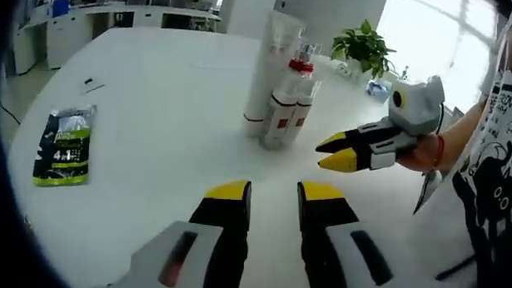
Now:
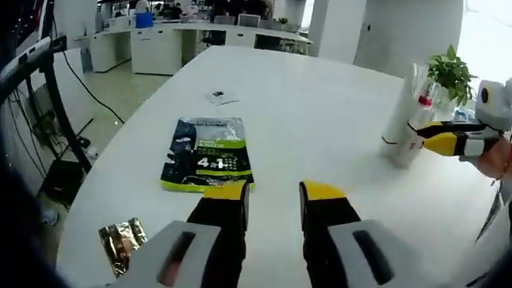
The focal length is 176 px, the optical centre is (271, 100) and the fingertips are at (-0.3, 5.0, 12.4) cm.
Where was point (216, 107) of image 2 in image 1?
[83, 96]
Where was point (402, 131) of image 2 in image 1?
[267, 106]
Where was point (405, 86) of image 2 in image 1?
[263, 47]
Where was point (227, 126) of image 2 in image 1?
[82, 116]
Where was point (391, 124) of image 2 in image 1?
[252, 98]
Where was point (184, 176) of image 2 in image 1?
[45, 170]
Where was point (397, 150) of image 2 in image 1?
[263, 128]
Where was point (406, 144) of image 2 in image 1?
[272, 120]
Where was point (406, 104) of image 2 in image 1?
[267, 70]
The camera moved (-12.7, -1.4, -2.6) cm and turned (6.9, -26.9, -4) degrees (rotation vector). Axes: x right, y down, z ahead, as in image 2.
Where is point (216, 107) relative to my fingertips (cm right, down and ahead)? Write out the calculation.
In image 1: (83, 96)
Lens distortion: too large to triangulate
Estimated depth ≈ 35.3 cm
Right of the camera ≈ -11.6 cm
Down from the camera ≈ 1.6 cm
Offset = (right, down, depth) - fingertips = (-11.6, 1.6, 35.3) - (-0.3, 5.0, 12.4) = (-11.3, -3.4, 22.9) cm
Between the fingers? no
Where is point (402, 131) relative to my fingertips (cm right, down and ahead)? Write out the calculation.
In image 1: (267, 106)
Lens distortion: too large to triangulate
Estimated depth ≈ 24.2 cm
Right of the camera ≈ 22.9 cm
Down from the camera ≈ 5.6 cm
Offset = (right, down, depth) - fingertips = (22.9, 5.6, 24.2) - (-0.3, 5.0, 12.4) = (23.2, 0.6, 11.8) cm
Between the fingers? no
